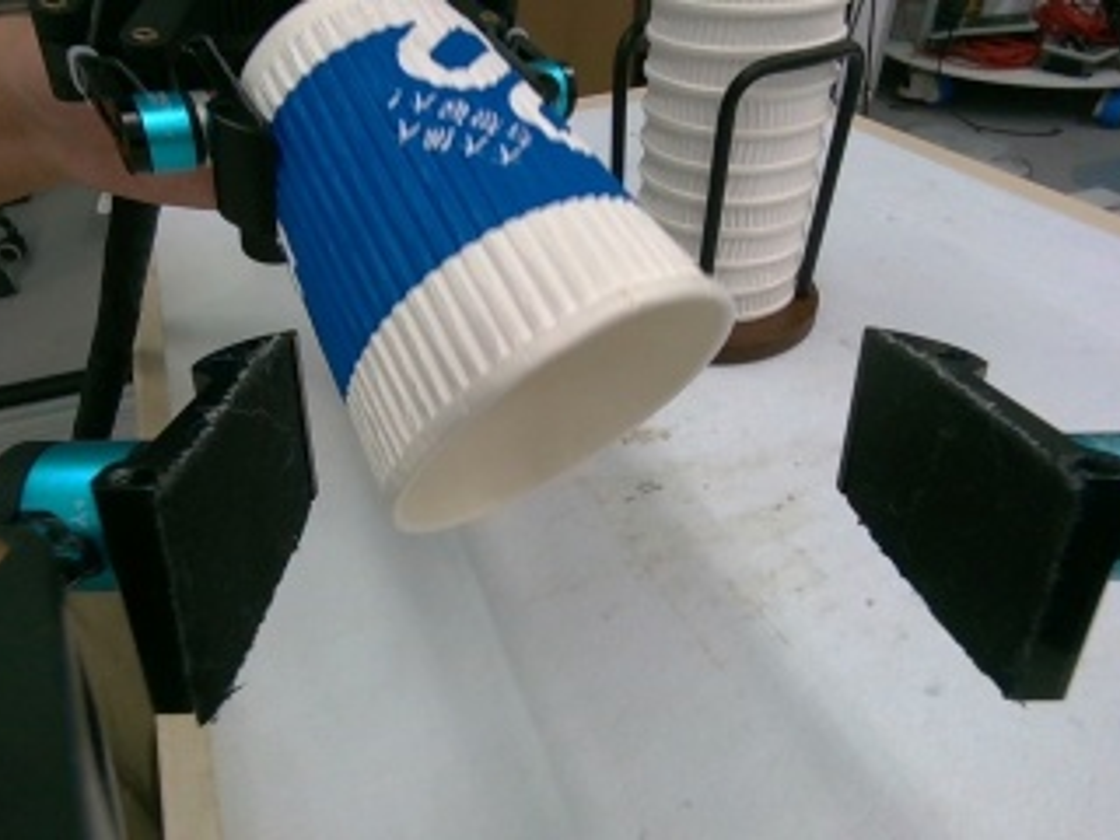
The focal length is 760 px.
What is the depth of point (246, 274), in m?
0.433
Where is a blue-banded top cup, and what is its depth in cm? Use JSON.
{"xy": [519, 320], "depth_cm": 10.9}
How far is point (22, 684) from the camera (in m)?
0.053
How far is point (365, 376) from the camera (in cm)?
12.3
